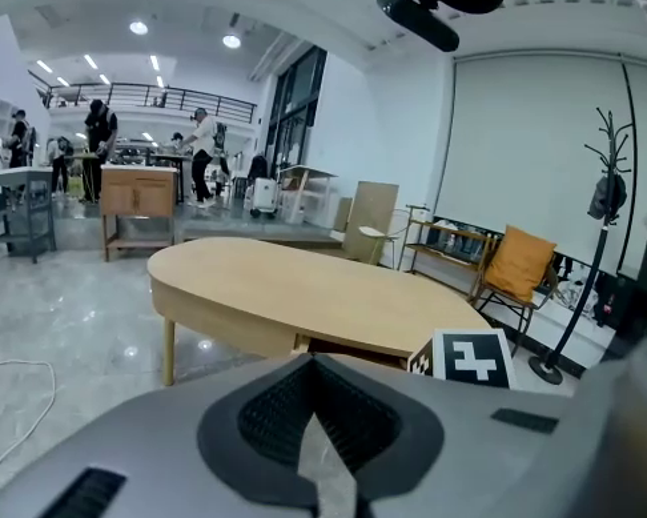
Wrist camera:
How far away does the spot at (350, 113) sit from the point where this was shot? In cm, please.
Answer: 253.0
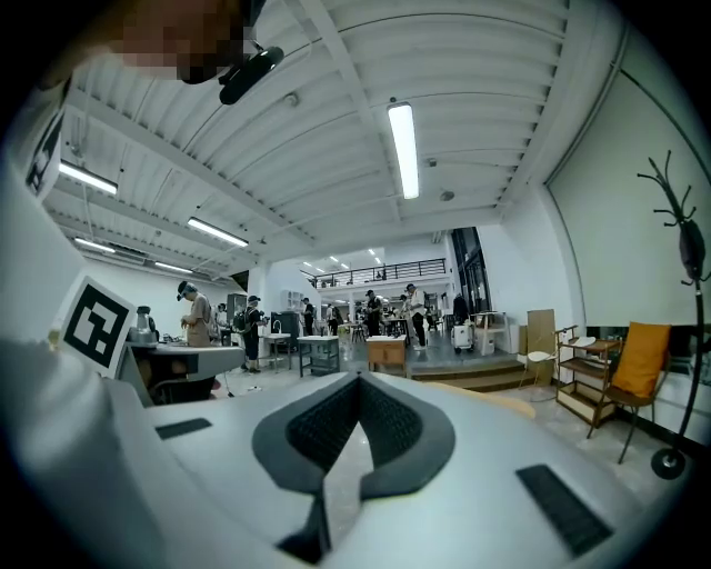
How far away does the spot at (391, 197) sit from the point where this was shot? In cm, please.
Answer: 202.9
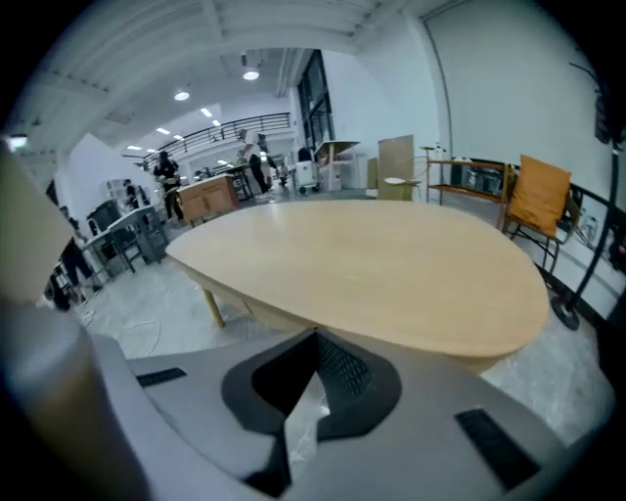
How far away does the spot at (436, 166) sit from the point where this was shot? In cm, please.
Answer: 108.1
